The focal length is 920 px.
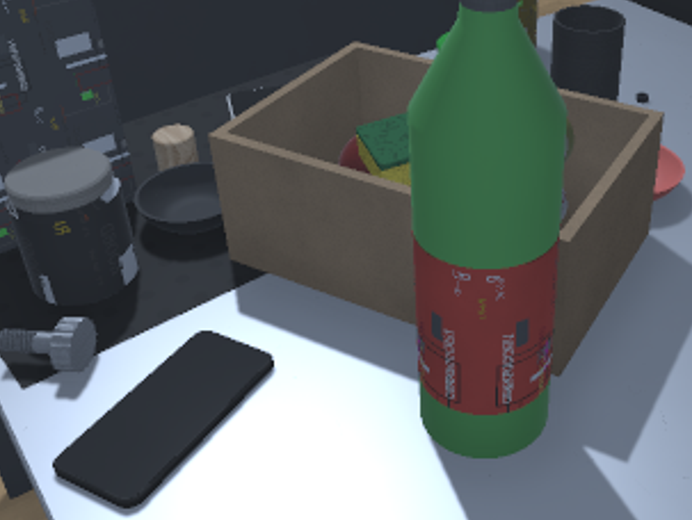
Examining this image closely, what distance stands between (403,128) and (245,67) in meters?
0.695

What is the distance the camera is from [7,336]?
2.299ft

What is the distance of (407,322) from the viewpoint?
2.332 ft

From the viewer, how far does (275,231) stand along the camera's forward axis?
741 millimetres

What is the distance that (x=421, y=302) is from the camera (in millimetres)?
556

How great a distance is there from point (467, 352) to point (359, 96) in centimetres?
38.9

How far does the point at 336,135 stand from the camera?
0.856m

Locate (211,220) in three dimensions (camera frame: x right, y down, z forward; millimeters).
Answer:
(-111, -35, 799)

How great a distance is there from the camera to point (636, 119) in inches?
28.03

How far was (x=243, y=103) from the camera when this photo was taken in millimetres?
1005

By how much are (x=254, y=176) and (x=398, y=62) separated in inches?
7.57

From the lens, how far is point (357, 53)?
2.766 feet

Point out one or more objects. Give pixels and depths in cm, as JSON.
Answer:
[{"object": "jar", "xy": [71, 226], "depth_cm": 71.3}, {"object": "phone", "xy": [163, 418], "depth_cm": 64.6}, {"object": "bowl", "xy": [181, 199], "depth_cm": 86.5}, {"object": "bolt", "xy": [62, 345], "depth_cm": 67.7}]

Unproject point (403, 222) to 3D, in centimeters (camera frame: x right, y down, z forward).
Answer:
(4.1, -2.7, 65.4)
